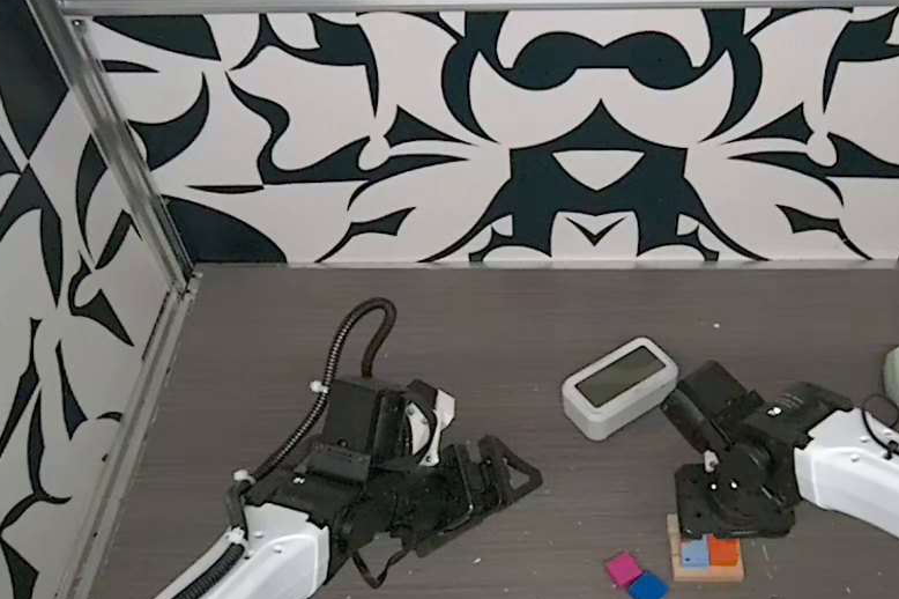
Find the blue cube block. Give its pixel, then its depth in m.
(647, 590), 0.931 m
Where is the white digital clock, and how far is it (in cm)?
(624, 384), 104.7 cm
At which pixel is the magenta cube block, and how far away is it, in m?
(624, 570), 0.939 m
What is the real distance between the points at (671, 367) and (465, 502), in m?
0.405
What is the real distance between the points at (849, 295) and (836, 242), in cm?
8.0
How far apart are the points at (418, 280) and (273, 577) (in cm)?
75.5
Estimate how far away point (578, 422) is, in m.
1.051
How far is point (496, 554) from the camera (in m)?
0.956
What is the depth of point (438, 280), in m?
1.262
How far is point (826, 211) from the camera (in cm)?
121.8
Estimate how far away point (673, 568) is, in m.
0.937
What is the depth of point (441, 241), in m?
1.250
